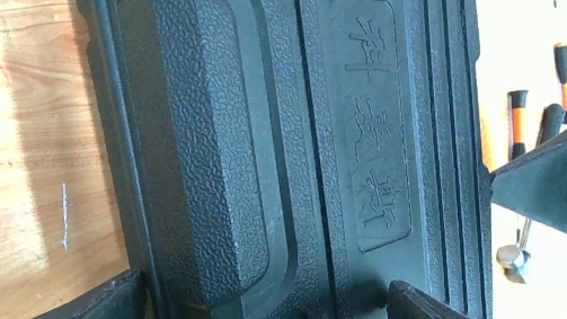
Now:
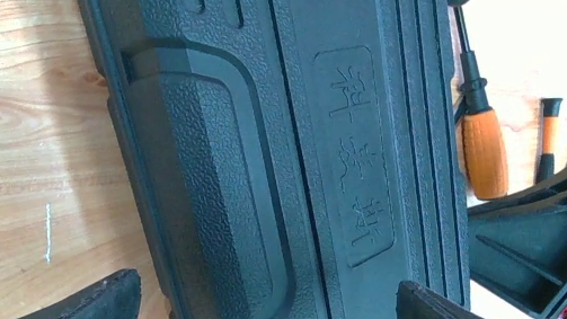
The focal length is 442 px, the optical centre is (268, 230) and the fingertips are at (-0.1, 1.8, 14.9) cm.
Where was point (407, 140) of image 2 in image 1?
[428, 117]
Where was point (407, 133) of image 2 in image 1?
[428, 109]
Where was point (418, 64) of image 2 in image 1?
[442, 36]
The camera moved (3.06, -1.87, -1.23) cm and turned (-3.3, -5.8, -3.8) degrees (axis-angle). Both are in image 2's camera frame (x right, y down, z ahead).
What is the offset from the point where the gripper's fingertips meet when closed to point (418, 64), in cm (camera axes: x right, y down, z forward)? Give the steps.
In image 1: (442, 36)
Lens distortion: small
Without the rotation = (442, 36) rotated by (3.3, 5.8, 3.8) degrees = (516, 9)
Parallax in x = 516 − 418 = 98 px
Pixels from centre = 516 − 268 = 248 px
Depth = (focal length × move right − pixels from centre × move ahead) / parallax = (442 × 3.06 − 248 × (-1.23)) / 98 = (1352.52 − (-305.04)) / 98 = 1657.56 / 98 = 16.9 cm
Right of the camera = (x − centre x) × depth / focal length = (418 − 268) × 16.9 / 442 = 5.7 cm
Down from the camera = (y − centre y) × depth / focal length = (64 − 230) × 16.9 / 442 = -6.3 cm
Offset = (right, down, depth) − fingertips = (5.7, -6.3, 16.9) − (-0.1, 1.8, 14.9) = (5.8, -8.1, 2.0) cm
Between the fingers? no
